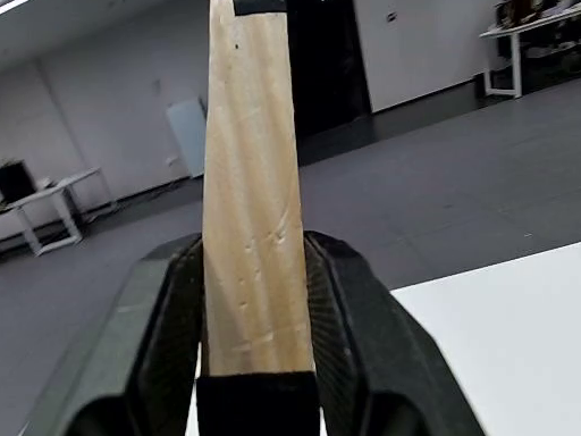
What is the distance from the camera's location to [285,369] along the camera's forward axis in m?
0.08

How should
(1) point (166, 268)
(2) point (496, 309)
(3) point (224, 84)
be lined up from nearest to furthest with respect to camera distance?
(1) point (166, 268), (3) point (224, 84), (2) point (496, 309)

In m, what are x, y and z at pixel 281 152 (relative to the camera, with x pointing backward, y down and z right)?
(-0.097, -0.018, -0.002)

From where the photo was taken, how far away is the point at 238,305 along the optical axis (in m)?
0.09

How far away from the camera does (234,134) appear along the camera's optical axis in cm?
9.8

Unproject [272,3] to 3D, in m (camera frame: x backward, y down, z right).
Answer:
(-0.110, -0.066, -0.006)

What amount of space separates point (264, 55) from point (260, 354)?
0.09m

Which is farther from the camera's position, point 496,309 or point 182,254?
point 496,309

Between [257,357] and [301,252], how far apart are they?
2.8 cm

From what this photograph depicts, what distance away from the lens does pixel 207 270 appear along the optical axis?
88 mm

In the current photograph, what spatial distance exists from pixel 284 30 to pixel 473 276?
1.564 feet

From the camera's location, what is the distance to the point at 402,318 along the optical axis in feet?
0.20

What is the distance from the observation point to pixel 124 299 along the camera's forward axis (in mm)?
64

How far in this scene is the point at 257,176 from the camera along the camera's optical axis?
95 mm

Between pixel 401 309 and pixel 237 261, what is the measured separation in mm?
42

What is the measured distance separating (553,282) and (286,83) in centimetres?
47.3

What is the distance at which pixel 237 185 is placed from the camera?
94 mm

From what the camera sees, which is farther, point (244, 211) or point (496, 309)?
point (496, 309)

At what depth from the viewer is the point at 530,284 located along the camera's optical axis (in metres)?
0.44

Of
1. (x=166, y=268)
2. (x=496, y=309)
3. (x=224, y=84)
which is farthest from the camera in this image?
(x=496, y=309)

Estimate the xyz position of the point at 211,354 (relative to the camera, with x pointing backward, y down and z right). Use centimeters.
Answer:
(-8.3, 3.4, -2.0)

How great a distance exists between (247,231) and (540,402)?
13.64 inches

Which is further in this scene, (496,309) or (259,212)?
(496,309)
